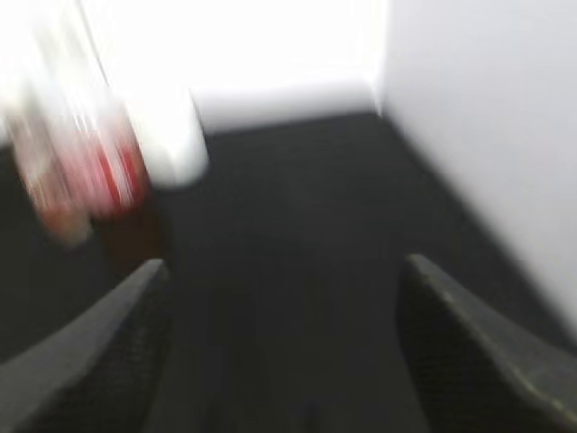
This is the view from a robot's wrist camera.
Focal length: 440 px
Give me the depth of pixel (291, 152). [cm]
59.6
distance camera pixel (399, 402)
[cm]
34.9
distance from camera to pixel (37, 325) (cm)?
42.0
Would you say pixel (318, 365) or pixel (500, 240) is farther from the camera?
pixel (500, 240)
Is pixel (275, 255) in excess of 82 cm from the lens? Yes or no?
No.
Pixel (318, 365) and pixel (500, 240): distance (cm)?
23.6
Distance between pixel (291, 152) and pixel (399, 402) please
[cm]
34.3
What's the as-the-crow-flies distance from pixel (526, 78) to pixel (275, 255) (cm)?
29.1
